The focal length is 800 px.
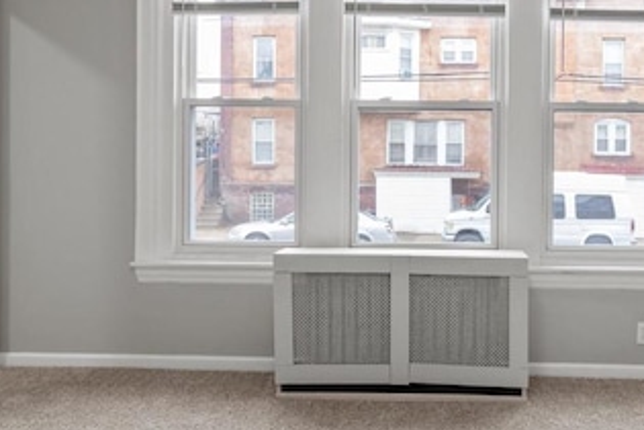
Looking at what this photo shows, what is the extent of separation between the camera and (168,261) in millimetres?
4356

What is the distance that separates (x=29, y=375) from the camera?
431 centimetres

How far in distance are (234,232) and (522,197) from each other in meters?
1.55

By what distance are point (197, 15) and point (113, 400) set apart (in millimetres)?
1973

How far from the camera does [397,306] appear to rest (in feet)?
12.6

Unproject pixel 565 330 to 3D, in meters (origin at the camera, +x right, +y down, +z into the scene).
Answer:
(1.28, 0.61, 4.14)

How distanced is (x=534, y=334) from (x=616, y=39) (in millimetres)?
1612

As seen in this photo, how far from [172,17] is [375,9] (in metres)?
1.06

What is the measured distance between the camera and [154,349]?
4.43m

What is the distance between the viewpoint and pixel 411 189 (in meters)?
4.28

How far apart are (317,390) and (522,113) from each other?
5.68ft

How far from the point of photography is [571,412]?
3574 mm

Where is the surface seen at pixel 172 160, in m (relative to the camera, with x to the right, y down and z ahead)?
(-0.77, -0.29, 4.33)

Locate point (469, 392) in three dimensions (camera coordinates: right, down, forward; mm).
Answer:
(710, 848, 3835)

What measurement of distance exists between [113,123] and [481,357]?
7.34 ft

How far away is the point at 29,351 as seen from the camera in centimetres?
449

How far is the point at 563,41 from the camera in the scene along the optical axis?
4.11 m

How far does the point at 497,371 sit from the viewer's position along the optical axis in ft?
12.4
